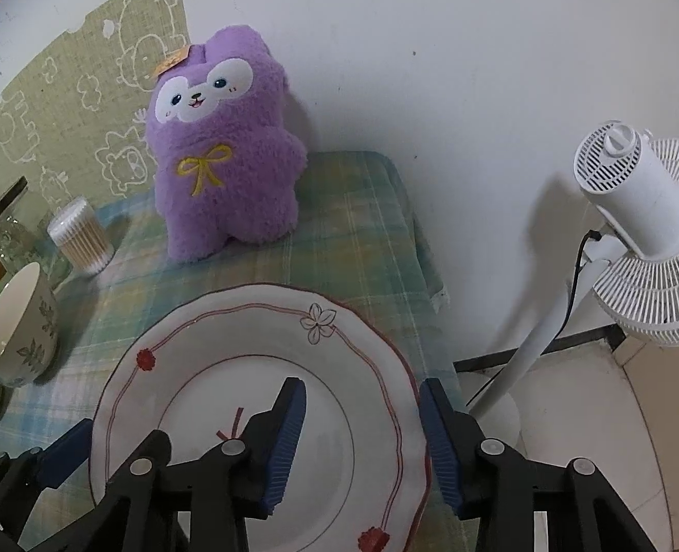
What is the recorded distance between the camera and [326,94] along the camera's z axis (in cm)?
30.6

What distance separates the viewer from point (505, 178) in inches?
15.39

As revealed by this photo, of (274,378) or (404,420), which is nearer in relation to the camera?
(404,420)

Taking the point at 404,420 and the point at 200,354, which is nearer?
the point at 404,420

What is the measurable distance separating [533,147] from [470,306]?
1.151 ft

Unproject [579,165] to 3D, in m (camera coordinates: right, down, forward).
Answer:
(0.250, -0.126, 0.251)

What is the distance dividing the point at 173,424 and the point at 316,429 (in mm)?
85

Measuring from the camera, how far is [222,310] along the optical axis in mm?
172

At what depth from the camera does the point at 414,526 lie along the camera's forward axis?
8.6 cm

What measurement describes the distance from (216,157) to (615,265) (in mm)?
450

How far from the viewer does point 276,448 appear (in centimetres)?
8.0

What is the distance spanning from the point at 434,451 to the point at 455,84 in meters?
0.362

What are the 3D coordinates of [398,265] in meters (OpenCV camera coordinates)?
(0.040, -0.007, 0.216)

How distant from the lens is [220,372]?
0.168 m

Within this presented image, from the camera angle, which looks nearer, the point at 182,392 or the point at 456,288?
the point at 182,392

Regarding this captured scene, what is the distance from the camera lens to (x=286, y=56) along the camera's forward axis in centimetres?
26.8

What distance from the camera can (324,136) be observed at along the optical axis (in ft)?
1.124
